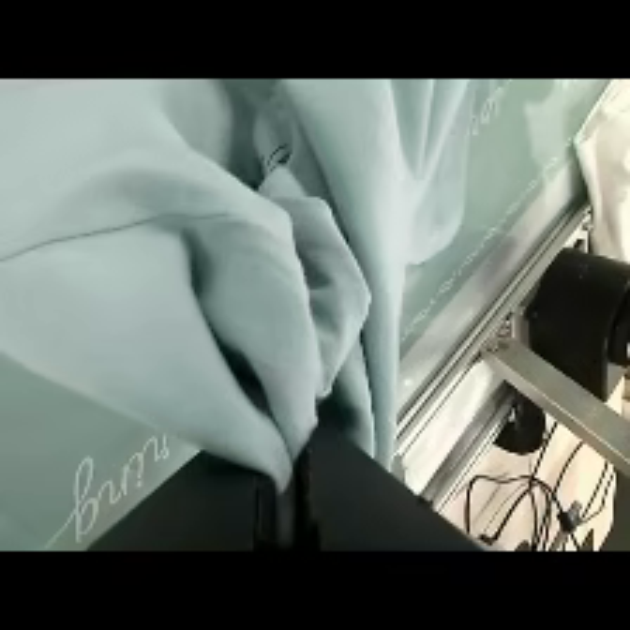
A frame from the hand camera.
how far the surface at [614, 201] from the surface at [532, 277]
130 mm

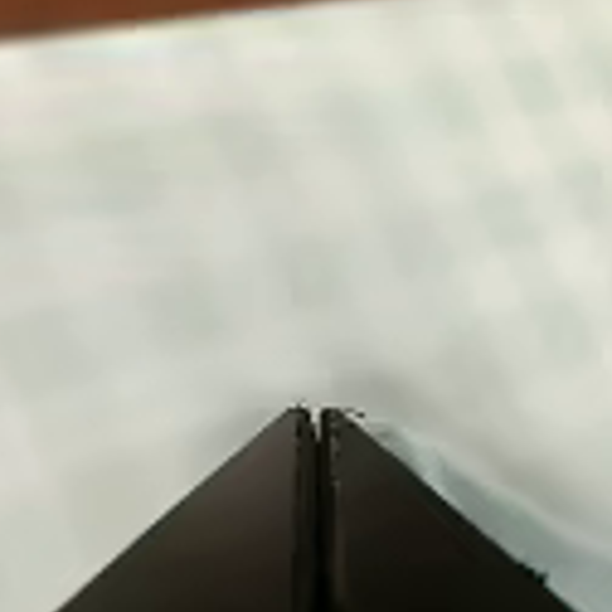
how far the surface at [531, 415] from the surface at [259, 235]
187 mm

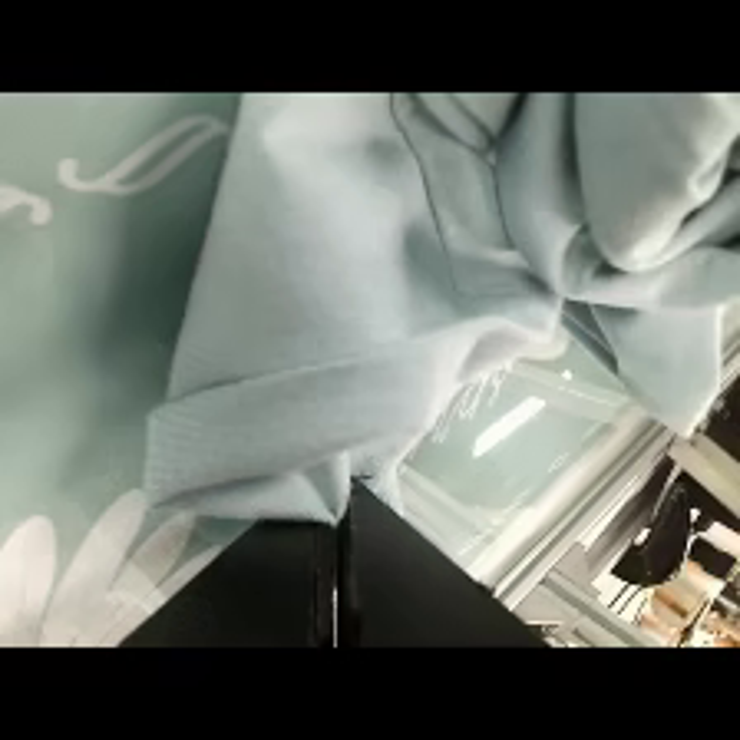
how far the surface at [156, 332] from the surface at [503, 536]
280 mm

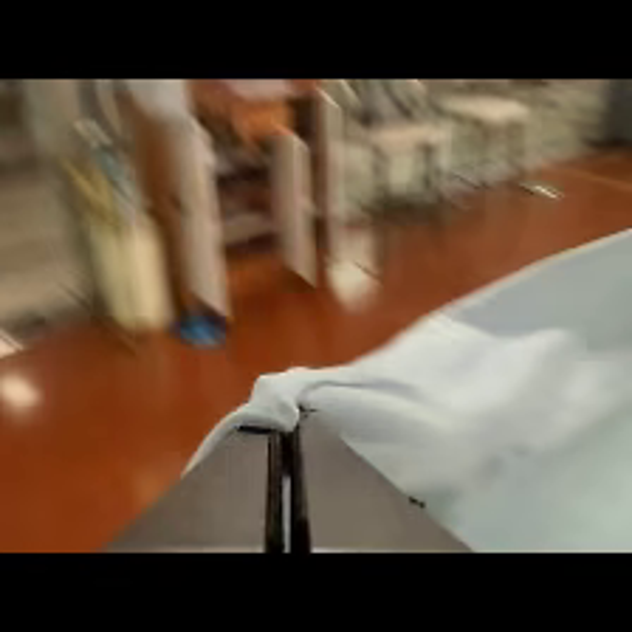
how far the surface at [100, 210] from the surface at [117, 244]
103 mm

